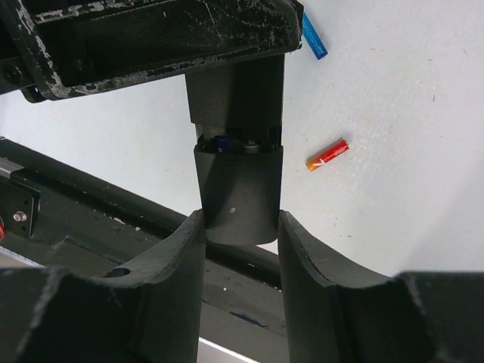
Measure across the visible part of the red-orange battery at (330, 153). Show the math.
Physical size ≈ 4.3 cm
Endpoints: (308, 168), (347, 143)
Apparent size = √((347 - 308)² + (168 - 143)²) = 46 px
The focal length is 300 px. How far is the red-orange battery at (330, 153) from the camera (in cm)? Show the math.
Depth = focal length × physical size / apparent size = 300 × 4.3 / 46 = 28.0 cm
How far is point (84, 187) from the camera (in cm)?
36.2
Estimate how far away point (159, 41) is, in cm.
10.0
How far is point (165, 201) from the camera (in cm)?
34.3
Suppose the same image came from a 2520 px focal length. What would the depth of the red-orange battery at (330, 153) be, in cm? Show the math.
Depth = focal length × physical size / apparent size = 2520 × 4.3 / 46 = 235.6 cm
